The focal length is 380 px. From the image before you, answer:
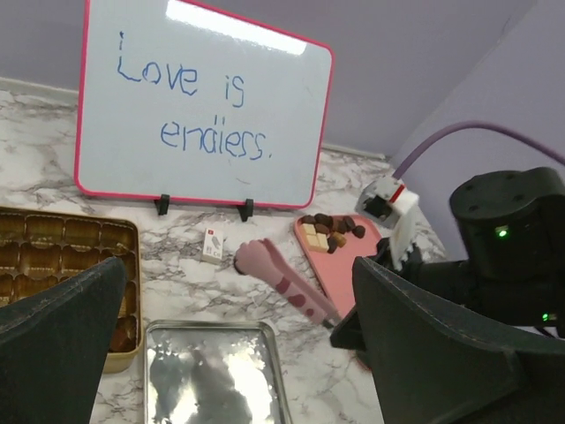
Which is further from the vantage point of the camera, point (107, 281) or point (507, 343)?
point (107, 281)

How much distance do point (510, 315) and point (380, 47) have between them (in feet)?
2.237

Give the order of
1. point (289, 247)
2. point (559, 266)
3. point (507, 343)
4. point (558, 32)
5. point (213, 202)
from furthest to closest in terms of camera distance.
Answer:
point (558, 32)
point (289, 247)
point (213, 202)
point (559, 266)
point (507, 343)

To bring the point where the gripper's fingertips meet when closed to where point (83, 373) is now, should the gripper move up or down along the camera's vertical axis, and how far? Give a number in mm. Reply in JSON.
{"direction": "down", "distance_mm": 27}

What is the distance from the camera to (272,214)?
2.387 feet

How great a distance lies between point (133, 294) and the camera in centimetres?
44.5

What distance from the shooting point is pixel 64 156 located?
0.576m

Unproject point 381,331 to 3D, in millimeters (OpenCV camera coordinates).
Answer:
(30, 36, 118)

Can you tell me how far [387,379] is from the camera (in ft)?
0.372

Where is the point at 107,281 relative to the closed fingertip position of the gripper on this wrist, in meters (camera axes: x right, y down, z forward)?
(-0.042, 0.003, -0.023)

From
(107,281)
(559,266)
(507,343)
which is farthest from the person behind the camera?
(559,266)

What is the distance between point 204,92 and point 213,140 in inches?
2.95

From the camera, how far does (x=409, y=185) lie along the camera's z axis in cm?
110.6

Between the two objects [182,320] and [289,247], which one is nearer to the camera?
[182,320]

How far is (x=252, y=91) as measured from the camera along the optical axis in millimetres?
635

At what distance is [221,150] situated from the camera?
62.6 cm

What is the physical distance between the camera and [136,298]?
1.435 feet

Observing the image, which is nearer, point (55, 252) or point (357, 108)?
point (55, 252)

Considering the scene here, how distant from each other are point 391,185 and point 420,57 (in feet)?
2.238

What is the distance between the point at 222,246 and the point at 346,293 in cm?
24.4

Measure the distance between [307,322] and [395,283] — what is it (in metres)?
0.517

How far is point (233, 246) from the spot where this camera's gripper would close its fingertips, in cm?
48.9

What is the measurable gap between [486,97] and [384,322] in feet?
3.237

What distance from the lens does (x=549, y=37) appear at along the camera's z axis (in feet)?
2.747

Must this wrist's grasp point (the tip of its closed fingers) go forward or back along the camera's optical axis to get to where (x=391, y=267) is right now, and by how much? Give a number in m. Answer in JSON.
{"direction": "forward", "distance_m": 0.196}

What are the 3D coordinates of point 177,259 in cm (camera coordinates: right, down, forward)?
(-15.8, 7.0, 56.0)

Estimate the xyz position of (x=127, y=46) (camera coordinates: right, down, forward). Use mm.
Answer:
(-217, -232, 521)
